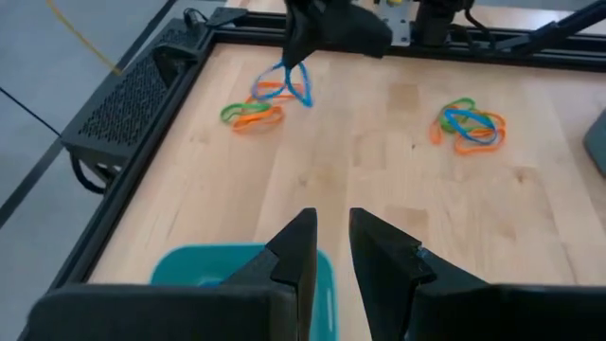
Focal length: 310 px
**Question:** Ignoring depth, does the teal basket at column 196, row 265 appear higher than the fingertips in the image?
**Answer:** no

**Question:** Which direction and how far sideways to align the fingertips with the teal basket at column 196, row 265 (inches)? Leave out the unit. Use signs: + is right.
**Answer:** -4

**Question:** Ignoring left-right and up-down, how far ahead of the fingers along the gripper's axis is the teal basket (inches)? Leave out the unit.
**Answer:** 6

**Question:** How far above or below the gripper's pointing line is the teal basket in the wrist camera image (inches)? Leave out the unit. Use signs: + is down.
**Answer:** 5

